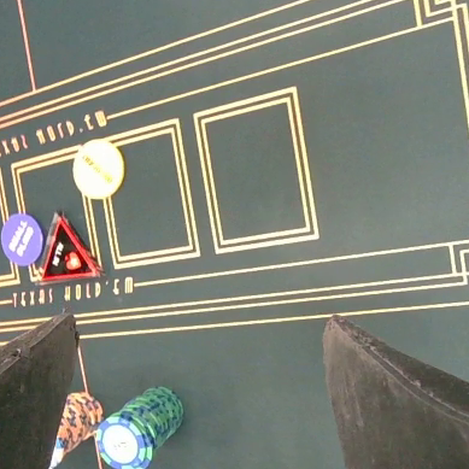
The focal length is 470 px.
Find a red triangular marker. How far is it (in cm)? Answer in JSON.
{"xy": [69, 259], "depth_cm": 40.7}
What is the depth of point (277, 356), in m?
0.355
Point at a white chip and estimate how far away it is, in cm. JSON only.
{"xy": [98, 165], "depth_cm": 39.3}
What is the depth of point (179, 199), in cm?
37.2
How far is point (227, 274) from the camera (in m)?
0.363
